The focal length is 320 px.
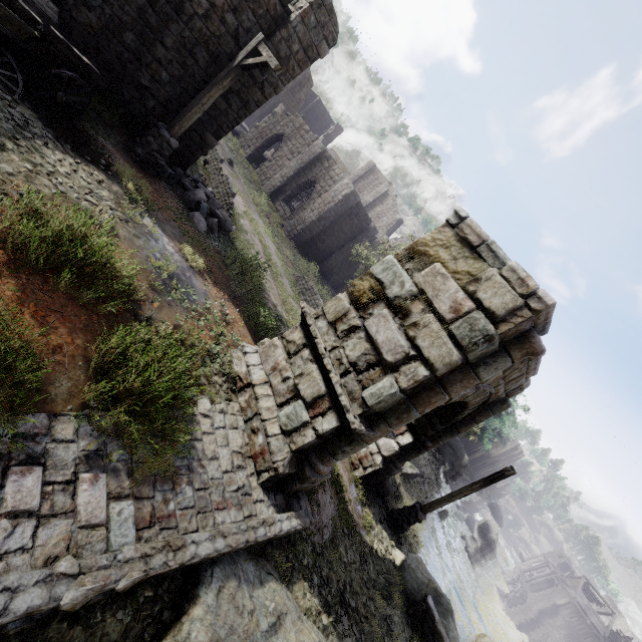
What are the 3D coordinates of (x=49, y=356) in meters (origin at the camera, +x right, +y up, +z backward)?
(-3.49, -0.46, -4.13)

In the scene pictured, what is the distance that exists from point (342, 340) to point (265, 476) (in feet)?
9.99

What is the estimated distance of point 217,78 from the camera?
28.4 feet

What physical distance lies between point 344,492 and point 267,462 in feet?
14.1

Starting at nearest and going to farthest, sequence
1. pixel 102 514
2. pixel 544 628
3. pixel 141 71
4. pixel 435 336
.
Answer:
pixel 102 514 < pixel 435 336 < pixel 141 71 < pixel 544 628

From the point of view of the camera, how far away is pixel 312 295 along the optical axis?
16.5m

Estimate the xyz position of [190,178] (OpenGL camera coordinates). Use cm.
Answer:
(-482, 526, -1182)

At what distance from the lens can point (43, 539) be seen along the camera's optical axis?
321 cm

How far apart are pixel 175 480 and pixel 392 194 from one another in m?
45.9

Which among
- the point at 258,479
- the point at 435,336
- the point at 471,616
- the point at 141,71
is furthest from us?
the point at 471,616

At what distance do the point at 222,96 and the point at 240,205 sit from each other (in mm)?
6570

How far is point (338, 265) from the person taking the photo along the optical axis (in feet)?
95.9

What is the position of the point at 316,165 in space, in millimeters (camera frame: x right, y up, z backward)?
(-348, 12035, -24766)

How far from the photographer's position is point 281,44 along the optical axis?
9766mm

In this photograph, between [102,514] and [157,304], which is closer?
[102,514]

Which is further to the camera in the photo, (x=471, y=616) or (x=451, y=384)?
(x=471, y=616)

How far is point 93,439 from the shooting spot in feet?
13.6

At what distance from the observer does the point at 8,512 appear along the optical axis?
3.08 metres

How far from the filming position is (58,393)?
405 centimetres

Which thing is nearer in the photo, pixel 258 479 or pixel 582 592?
pixel 258 479

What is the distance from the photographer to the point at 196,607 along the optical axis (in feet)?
14.0

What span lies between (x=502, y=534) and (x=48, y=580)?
10346 centimetres

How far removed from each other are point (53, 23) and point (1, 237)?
6.64 metres
